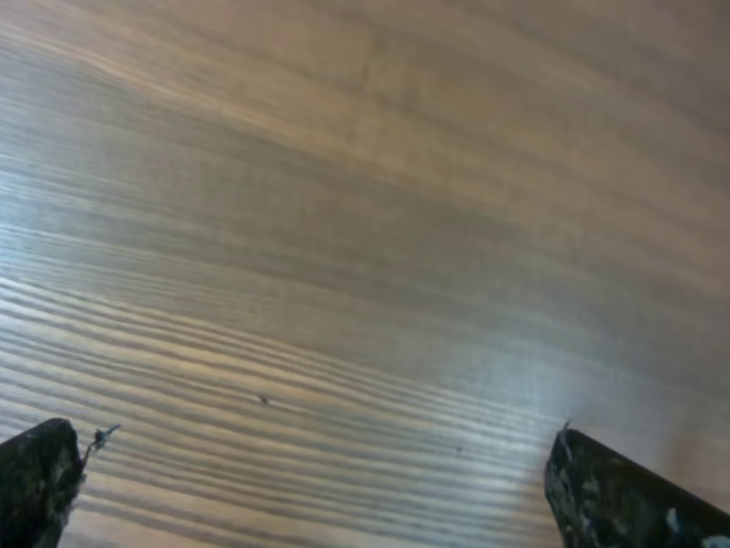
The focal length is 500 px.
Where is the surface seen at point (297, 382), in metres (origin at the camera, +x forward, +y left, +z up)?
(0.288, 0.040, -0.064)

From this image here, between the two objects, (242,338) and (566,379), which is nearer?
(242,338)

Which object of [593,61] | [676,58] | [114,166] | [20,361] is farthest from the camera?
[676,58]

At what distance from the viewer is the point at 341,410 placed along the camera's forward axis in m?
0.297

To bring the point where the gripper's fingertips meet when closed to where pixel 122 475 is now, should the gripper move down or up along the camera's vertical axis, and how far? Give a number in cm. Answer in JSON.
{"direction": "down", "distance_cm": 7.1}

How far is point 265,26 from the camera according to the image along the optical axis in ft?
1.020

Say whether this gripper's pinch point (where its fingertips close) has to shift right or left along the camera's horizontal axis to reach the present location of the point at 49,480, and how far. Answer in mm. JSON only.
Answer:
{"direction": "left", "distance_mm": 45}

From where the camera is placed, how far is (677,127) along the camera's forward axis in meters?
0.449

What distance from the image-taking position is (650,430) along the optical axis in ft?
1.279

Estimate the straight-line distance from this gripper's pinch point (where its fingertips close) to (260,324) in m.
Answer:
0.197

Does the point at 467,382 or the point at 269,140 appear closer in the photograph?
the point at 269,140

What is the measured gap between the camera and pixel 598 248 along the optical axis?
1.293 ft

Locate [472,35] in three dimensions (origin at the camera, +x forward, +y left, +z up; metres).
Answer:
(0.375, -0.079, 0.178)

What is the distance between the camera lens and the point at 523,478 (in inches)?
13.41

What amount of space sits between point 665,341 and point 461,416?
19.5 centimetres

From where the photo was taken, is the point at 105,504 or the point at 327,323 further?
the point at 327,323

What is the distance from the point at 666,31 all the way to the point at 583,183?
0.617ft

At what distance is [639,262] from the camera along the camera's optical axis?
16.10 inches

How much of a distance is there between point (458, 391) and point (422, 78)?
21.7 centimetres

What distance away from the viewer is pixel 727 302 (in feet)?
1.453

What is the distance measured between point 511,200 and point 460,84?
0.301 ft

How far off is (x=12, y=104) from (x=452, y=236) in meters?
0.274

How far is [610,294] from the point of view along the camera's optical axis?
393 millimetres

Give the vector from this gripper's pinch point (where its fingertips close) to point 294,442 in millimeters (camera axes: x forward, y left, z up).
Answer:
(189, 32, -64)

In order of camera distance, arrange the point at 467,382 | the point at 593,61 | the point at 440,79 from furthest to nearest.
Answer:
the point at 593,61, the point at 440,79, the point at 467,382

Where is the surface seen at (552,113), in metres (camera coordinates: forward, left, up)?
(0.395, -0.144, 0.124)

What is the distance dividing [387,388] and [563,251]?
174 millimetres
